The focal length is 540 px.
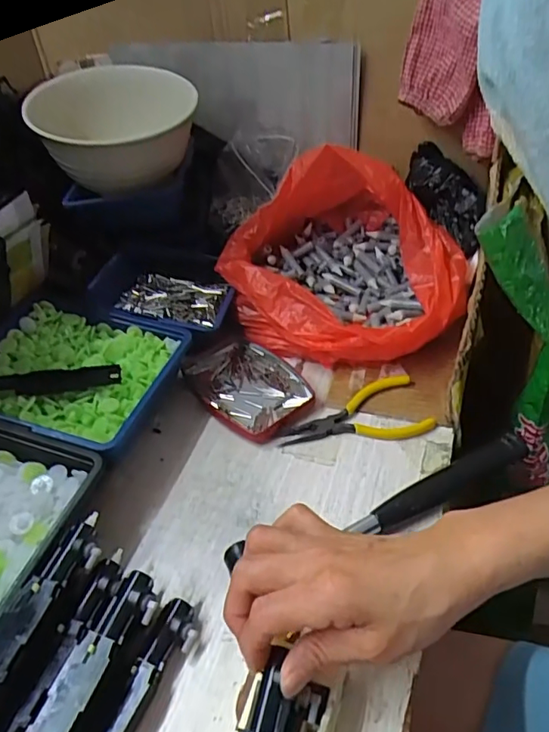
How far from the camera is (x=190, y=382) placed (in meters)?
0.504

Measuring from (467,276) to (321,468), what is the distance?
261 mm

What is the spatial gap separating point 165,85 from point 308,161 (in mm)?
183

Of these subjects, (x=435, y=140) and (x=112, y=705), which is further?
(x=435, y=140)

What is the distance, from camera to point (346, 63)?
542 millimetres

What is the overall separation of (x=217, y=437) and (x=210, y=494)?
5.5 cm

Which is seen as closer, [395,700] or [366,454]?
[395,700]

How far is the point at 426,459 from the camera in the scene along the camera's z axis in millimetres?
415

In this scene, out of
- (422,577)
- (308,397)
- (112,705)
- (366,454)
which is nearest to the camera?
(422,577)

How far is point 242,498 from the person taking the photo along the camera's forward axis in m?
0.407

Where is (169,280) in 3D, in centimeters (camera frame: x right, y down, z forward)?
(-11.5, -9.3, 58.5)

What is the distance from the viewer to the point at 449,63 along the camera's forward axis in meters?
0.495

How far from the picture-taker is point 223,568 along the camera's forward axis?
0.362 meters

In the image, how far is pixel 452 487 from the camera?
38.5 cm

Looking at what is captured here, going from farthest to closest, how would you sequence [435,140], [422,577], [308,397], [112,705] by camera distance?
[435,140]
[308,397]
[112,705]
[422,577]

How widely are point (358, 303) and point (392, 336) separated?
10.9 cm

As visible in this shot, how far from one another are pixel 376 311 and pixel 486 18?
0.819ft

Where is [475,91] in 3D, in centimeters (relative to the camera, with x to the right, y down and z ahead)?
(17.7, -24.1, 47.4)

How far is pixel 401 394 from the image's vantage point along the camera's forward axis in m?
0.465

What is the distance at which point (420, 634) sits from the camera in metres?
0.252

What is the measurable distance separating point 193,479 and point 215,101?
43.5cm

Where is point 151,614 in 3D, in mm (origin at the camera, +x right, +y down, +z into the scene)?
(-72, 145, 314)

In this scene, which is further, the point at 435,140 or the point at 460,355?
the point at 435,140
